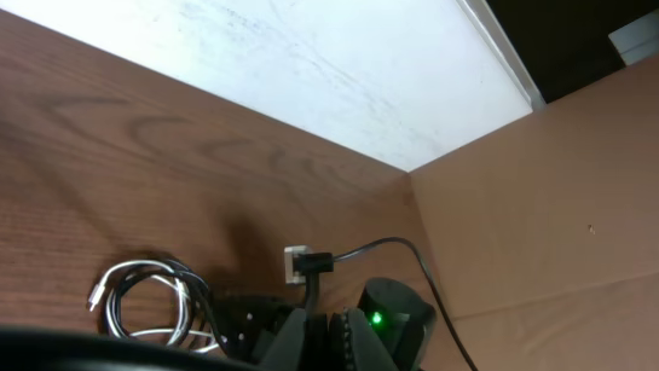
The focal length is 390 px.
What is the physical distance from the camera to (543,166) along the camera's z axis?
2.996 ft

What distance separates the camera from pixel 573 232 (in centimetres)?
85.6

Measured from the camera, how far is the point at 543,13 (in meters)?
0.763

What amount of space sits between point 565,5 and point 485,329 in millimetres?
724

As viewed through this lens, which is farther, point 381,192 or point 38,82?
point 381,192

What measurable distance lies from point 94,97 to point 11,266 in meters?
0.212

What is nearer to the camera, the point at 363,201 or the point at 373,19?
the point at 373,19

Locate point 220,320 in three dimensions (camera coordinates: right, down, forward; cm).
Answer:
(-11.5, 14.3, 41.1)

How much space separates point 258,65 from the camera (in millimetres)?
583

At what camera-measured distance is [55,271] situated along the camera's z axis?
0.353 metres

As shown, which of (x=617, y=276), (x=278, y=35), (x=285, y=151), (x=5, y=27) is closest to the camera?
(x=5, y=27)

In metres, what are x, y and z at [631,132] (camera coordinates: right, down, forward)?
(0.631, -0.111, 0.816)

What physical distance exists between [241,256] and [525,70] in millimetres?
682

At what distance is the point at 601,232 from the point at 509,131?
30.7 cm

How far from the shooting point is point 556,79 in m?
0.897

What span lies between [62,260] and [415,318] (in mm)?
327

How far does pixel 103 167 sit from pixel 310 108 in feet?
1.234

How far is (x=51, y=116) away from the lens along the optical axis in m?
0.405

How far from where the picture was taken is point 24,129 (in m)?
0.380

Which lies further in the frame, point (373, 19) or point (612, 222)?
point (612, 222)

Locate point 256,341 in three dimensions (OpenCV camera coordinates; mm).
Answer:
(-70, 150, 374)

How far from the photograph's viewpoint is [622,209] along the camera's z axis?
0.807 m

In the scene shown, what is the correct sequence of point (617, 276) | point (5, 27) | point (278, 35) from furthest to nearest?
point (617, 276), point (278, 35), point (5, 27)
